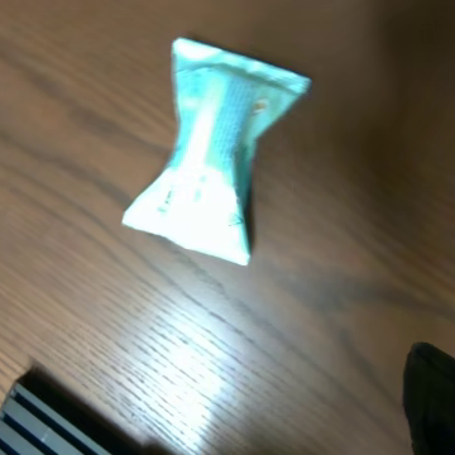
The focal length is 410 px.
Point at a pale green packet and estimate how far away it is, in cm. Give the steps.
Position in the image: (236, 92)
Edge pixels: (182, 245), (243, 57)
Apparent size = √((243 − 182)² + (245 − 57)²) = 198 px
Actual size ≈ 12.7 cm
Distance = focal length × actual size / apparent size = 410 × 12.7 / 198 = 26.3 cm
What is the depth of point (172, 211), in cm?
26.3
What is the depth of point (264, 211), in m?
0.277
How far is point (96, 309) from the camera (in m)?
0.305
